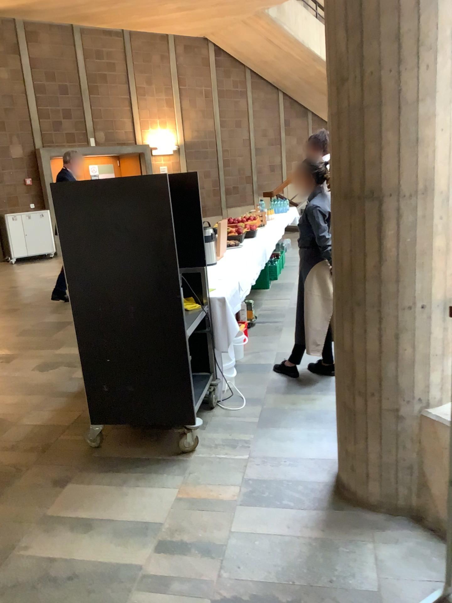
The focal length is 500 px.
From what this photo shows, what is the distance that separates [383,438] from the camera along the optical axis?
6.95 ft

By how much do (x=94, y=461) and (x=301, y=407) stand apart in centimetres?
132

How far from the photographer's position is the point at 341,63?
6.10 feet

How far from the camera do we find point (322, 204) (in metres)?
3.22

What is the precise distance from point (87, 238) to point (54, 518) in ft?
4.49

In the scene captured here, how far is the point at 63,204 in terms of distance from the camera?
257cm

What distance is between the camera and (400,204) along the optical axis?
1.85 m

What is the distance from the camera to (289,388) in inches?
139

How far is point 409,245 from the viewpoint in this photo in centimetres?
188

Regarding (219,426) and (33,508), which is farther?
(219,426)

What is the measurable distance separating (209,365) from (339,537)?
1.48m

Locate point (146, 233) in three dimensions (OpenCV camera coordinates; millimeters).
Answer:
(-409, -336, 2539)

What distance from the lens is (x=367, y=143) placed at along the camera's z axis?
185 cm

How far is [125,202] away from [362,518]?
1840mm

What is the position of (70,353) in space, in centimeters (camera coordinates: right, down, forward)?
(-143, 49, 461)

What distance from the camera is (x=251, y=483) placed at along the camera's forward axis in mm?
2502

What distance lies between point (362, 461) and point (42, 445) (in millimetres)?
1906

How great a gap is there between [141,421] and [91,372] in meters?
0.40

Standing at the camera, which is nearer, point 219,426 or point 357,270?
point 357,270

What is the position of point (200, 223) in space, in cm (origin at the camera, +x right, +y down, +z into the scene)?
(-16, -46, 304)

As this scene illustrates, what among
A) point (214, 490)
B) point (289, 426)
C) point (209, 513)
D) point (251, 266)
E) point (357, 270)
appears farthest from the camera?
point (251, 266)

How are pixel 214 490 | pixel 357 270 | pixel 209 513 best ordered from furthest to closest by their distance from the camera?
pixel 214 490
pixel 209 513
pixel 357 270

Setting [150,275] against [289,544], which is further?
[150,275]
